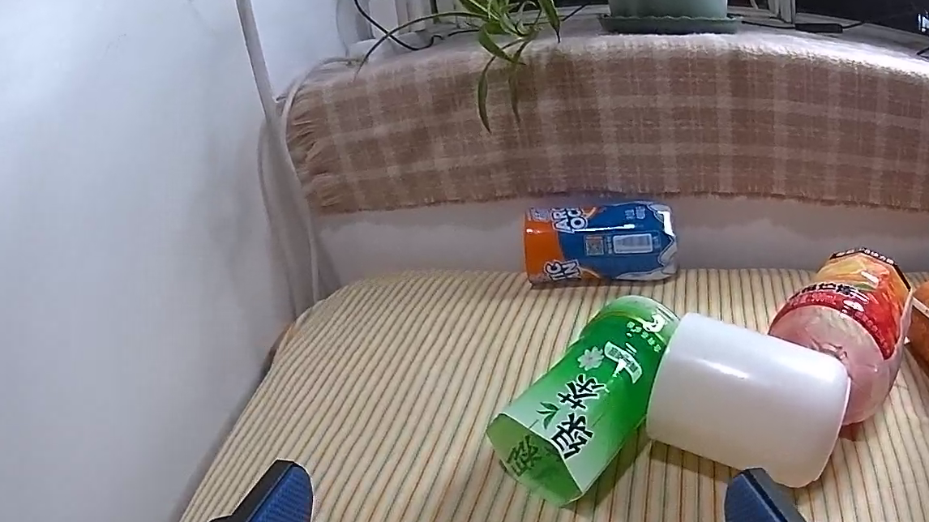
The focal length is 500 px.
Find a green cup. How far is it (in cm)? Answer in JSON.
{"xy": [577, 400], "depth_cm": 23.6}
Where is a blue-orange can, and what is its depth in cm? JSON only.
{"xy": [601, 246], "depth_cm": 38.4}
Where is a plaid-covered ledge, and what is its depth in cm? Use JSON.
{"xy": [634, 124], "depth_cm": 36.8}
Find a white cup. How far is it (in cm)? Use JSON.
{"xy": [747, 400], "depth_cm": 21.5}
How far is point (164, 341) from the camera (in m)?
0.319
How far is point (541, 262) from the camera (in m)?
0.396
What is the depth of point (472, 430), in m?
0.302
